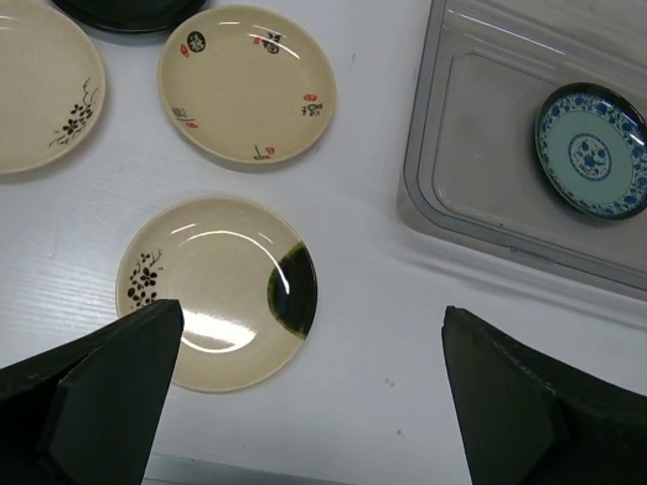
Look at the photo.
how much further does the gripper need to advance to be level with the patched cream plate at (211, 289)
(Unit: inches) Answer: About 5.7 inches
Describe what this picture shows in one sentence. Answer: Several decorated plates lie on a white surface, with one blue-patterned dish in a clear plastic tray and two black gripper fingers at the bottom.
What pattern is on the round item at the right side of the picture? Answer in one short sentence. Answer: It has a blue floral pattern around its edge and in its centre.
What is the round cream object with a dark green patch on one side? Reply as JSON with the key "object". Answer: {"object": "plate"}
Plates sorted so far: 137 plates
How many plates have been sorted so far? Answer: 137 plates
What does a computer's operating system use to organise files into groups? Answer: Folders, also called directories
